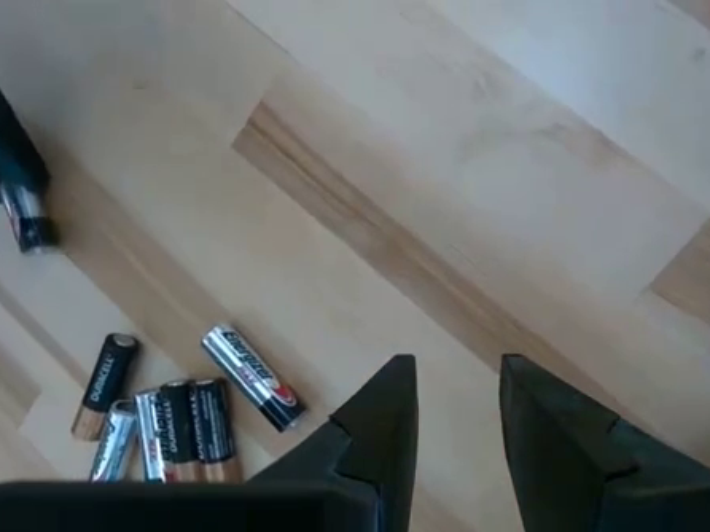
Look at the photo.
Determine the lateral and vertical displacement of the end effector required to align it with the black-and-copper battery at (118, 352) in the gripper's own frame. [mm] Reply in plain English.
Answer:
To line the gripper up with the black-and-copper battery at (118, 352) in its own frame, it should move 132 millimetres to the left and 45 millimetres down.
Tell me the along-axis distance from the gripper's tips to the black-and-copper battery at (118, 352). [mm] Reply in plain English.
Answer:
The approach depth from the fingertips to the black-and-copper battery at (118, 352) is about 99 millimetres.
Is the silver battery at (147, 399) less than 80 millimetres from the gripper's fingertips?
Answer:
no
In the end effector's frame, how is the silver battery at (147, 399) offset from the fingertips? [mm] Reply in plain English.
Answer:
In the end effector's own frame, reaching the silver battery at (147, 399) takes a move of 119 millimetres to the left, 62 millimetres down and 91 millimetres forward.
